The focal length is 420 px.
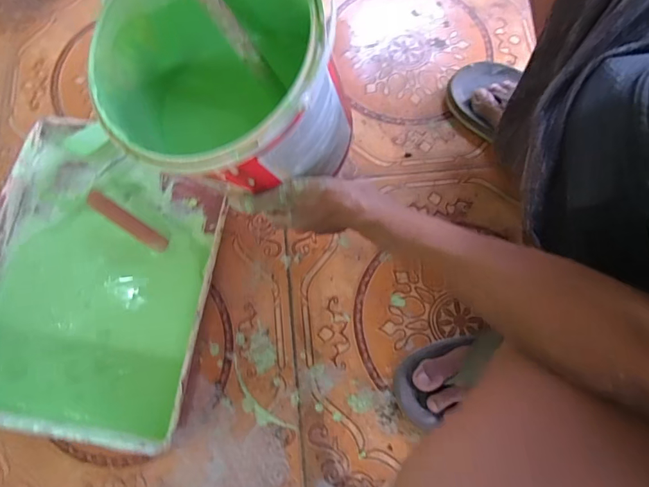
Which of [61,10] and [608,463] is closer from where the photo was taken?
[608,463]

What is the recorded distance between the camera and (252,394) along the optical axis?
0.491 m

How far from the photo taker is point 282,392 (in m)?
0.492

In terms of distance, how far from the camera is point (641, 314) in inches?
9.65

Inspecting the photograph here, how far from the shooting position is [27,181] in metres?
0.514

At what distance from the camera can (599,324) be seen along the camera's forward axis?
0.251 metres

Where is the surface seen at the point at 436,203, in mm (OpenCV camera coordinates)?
(147, -53, 566)

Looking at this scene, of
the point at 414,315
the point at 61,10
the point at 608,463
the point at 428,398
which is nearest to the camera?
the point at 608,463

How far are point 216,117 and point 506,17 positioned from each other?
19.69 inches

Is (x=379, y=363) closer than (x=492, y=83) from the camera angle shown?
Yes

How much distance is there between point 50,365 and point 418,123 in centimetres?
55.9

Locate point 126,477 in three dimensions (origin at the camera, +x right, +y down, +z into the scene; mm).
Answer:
(-223, 262, 462)

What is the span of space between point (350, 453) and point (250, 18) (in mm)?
476

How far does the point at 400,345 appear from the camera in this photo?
20.17 inches

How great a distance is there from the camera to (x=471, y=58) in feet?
2.090

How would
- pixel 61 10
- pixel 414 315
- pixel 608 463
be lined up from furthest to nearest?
pixel 61 10
pixel 414 315
pixel 608 463

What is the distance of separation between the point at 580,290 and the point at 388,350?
0.273 meters

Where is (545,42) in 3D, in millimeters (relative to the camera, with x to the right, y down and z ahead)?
(198, -181, 390)

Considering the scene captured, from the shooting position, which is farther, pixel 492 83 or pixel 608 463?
pixel 492 83

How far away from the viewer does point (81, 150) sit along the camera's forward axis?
1.615ft

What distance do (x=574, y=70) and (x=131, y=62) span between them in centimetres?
36.7

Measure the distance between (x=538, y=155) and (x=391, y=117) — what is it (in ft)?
0.956

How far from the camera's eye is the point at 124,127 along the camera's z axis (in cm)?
32.0
